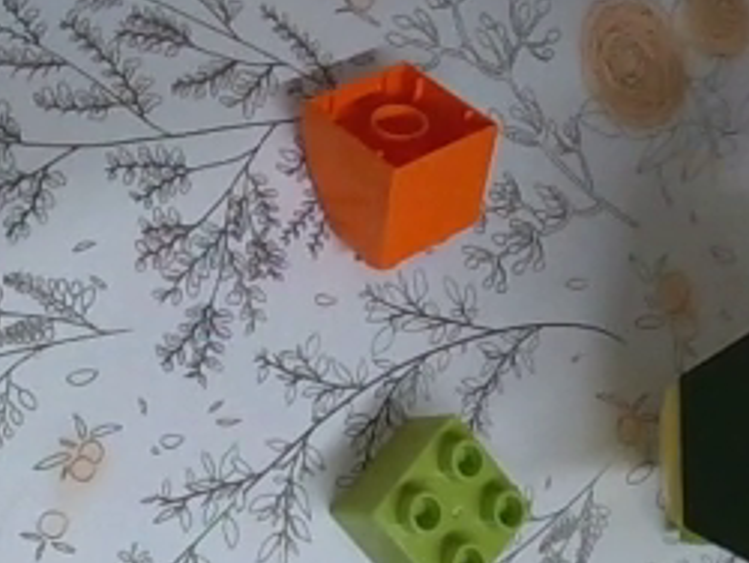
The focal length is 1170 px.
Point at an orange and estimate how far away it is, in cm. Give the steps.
Location: (396, 166)
Opposite edges: (318, 194), (497, 125)
Apparent span = √((497 - 318)² + (194 - 125)²) = 192 px
True span ≈ 4.3 cm
Depth = focal length × true span / apparent span = 1170 × 4.3 / 192 = 26.2 cm
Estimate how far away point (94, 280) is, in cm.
24.4
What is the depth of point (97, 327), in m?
0.244
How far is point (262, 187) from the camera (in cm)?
26.6
